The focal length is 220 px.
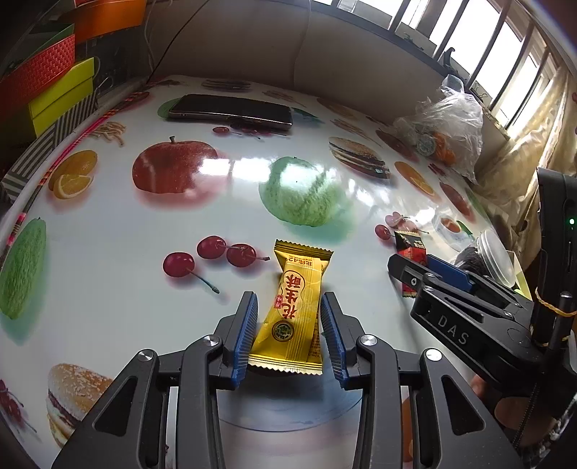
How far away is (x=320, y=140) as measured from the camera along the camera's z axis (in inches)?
10.43

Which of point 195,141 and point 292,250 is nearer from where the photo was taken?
point 292,250

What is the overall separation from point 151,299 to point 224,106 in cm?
25.3

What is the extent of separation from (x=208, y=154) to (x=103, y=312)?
0.163 meters

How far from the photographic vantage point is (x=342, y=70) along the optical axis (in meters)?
0.366

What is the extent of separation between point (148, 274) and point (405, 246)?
20.3cm

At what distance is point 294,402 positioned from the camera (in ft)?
0.328

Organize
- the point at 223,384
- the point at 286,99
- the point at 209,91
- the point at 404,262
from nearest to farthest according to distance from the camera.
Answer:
the point at 223,384, the point at 404,262, the point at 209,91, the point at 286,99

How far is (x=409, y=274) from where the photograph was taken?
0.459 feet

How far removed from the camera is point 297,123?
0.279 meters

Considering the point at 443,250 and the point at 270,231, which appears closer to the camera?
the point at 270,231

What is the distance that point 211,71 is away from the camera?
34.1 centimetres

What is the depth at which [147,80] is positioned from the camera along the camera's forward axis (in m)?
0.289

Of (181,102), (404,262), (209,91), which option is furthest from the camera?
(209,91)

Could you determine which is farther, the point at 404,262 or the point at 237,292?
the point at 404,262

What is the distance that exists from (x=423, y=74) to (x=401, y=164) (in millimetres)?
316

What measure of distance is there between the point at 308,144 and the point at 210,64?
31.8 cm

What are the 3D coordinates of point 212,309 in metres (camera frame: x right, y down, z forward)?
(-0.043, 0.039, 0.119)

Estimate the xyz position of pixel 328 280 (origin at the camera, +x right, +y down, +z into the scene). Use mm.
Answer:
(29, 27, 151)

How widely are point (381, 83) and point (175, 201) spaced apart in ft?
1.661

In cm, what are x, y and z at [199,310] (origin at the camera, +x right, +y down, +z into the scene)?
(-5.0, 3.9, 11.7)

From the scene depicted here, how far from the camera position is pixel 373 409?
0.045 meters

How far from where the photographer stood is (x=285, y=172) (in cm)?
20.5
